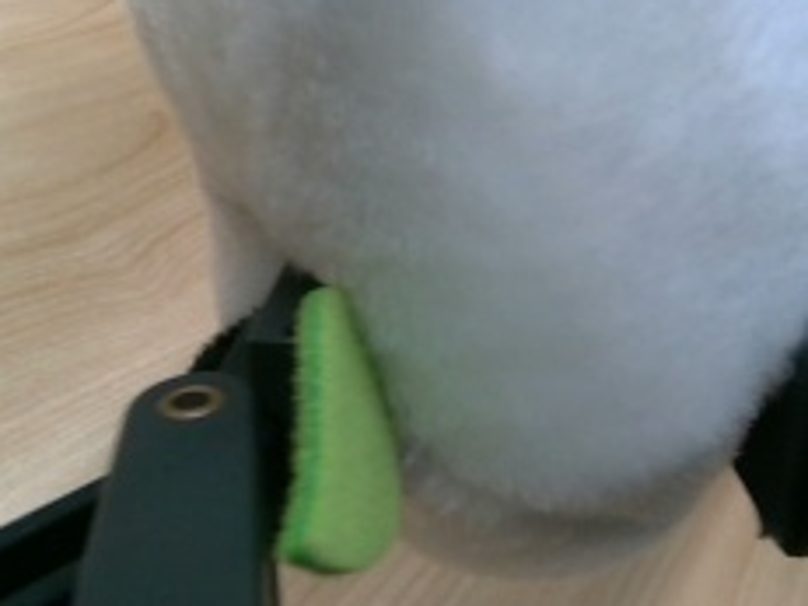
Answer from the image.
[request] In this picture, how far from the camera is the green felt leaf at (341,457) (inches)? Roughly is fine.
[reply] ~3in
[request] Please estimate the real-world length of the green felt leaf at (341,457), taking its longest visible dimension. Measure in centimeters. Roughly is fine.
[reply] ~3cm
